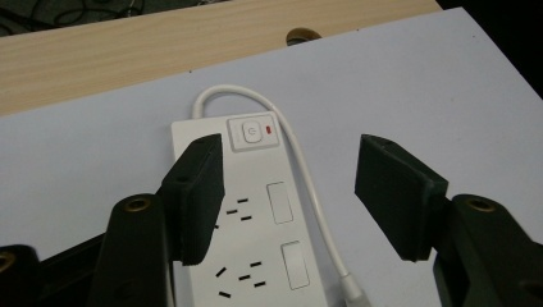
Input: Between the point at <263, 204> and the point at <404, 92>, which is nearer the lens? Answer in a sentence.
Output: Out of the point at <404, 92> and the point at <263, 204>, closest to the camera is the point at <263, 204>.
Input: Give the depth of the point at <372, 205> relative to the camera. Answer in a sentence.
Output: The point at <372, 205> sits 0.100 m from the camera.
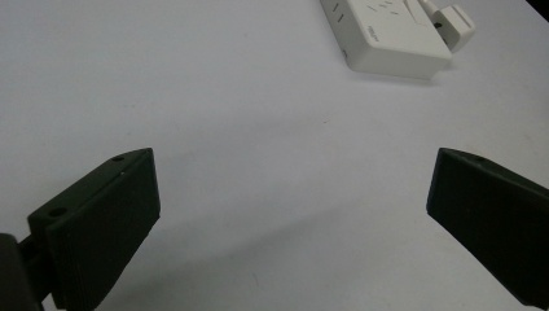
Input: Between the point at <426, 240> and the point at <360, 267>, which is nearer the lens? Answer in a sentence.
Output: Out of the point at <360, 267> and the point at <426, 240>, closest to the camera is the point at <360, 267>.
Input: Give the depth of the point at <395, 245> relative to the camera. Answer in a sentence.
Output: The point at <395, 245> sits 0.147 m from the camera.
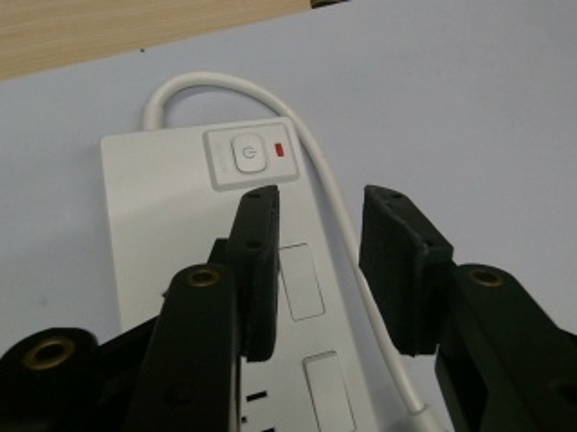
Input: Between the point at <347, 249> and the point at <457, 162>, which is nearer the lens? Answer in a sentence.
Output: Out of the point at <457, 162> and the point at <347, 249>, closest to the camera is the point at <347, 249>.
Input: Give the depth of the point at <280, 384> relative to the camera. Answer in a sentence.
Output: The point at <280, 384> sits 0.144 m from the camera.
